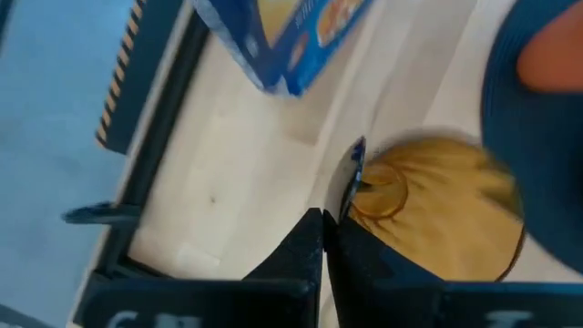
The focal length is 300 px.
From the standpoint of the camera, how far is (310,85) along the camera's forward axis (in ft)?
1.00

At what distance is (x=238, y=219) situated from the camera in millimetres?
318

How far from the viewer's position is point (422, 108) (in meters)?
0.30

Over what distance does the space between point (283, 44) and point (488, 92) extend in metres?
0.22

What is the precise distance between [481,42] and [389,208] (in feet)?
0.62

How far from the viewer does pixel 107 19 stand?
1.19 meters

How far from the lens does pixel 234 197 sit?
317 mm

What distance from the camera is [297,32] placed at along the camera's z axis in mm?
215

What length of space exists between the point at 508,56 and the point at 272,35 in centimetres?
25.1

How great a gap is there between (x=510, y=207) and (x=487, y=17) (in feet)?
0.63

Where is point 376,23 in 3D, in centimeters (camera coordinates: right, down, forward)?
(8.4, -14.7, 29.9)

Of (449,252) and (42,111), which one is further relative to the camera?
(42,111)

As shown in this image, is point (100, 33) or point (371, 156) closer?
point (371, 156)

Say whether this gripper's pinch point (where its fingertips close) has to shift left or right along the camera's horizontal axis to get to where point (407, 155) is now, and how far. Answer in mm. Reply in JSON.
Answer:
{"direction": "right", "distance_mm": 106}

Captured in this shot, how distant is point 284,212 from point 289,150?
2.59 inches

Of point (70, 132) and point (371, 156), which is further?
point (70, 132)

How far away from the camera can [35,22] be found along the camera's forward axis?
1.21 metres

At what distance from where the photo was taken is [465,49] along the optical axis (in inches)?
11.56

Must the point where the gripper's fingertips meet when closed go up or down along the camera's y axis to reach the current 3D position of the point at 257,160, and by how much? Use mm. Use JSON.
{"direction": "up", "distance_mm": 26}

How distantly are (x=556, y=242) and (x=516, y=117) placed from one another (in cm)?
13.2

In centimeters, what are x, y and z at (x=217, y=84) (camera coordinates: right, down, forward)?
(-8.1, -8.8, 31.1)

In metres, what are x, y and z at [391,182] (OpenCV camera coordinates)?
(0.099, 0.016, 0.302)

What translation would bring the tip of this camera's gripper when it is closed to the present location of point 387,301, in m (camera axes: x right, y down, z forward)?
(0.006, 0.004, -0.059)

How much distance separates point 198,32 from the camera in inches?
11.80

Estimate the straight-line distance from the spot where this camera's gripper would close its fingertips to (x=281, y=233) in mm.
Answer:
213
